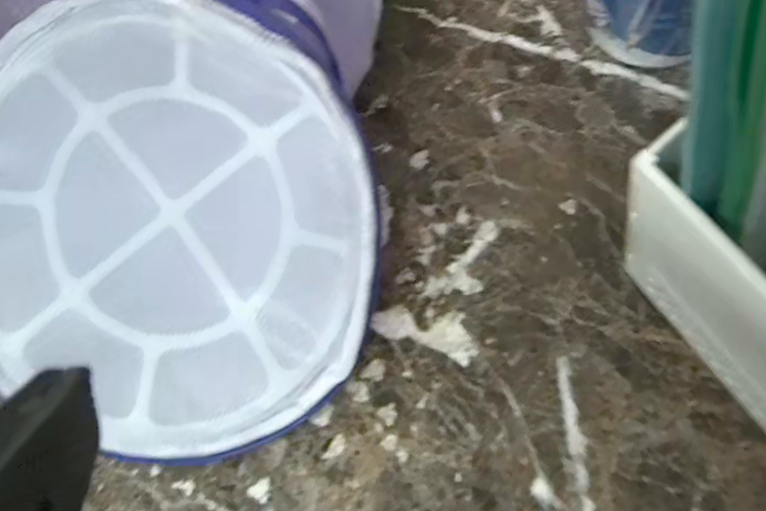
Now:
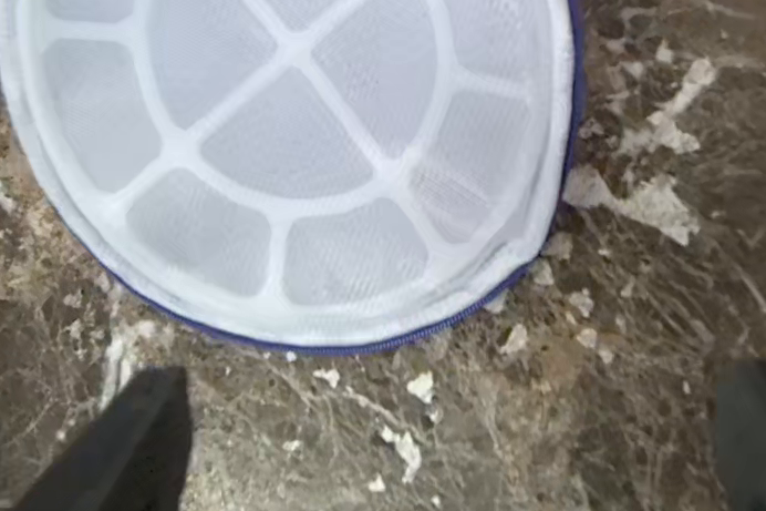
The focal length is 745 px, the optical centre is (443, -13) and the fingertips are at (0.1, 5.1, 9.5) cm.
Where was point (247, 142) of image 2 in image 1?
[128, 288]
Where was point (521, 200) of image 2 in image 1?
[338, 332]
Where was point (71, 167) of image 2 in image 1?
out of view
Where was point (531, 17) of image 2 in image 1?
[347, 190]
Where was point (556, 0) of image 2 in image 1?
[363, 179]
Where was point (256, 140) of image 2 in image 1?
[136, 286]
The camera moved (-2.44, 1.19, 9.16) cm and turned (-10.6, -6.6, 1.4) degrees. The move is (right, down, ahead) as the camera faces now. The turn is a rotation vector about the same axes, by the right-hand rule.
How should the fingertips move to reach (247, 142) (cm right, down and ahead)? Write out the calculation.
Same point in image 1: (128, 288)
Lens distortion: small
Corrected for the turn = (128, 288) rotated by (10.6, 6.6, -1.4) degrees = (244, 135)
Disparity in y = 135 - 142 = -7 px, too small to triangulate
Depth ~ 23.1 cm
Right of the camera ~ -6.1 cm
Down from the camera ~ 4.5 cm
Offset = (right, down, depth) - fingertips = (-6.1, 4.5, 23.1) - (0.1, 5.1, 9.5) = (-6.2, -0.6, 13.6) cm
Between the fingers? no
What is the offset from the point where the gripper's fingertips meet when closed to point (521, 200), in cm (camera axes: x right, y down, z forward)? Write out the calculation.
Same point in image 1: (338, 332)
Lens distortion: small
Corrected for the turn = (338, 332) rotated by (10.6, 6.6, -1.4) degrees = (435, 175)
Disparity in x = 435 - 521 = -86 px
Pixels from centre = 435 - 443 = -8 px
Depth = (focal length * move right - pixels from centre * move ahead) / disparity = (745 * (-2.44) - (-8) * 9.16) / (-86) = (-1817.8 - (-73.28)) / (-86) = -1744.52 / (-86) = 20.3 cm
Right of the camera ~ 2.1 cm
Down from the camera ~ 5.4 cm
Offset = (right, down, depth) - fingertips = (2.1, 5.4, 20.3) - (0.1, 5.1, 9.5) = (2.0, 0.3, 10.8) cm
Between the fingers? no
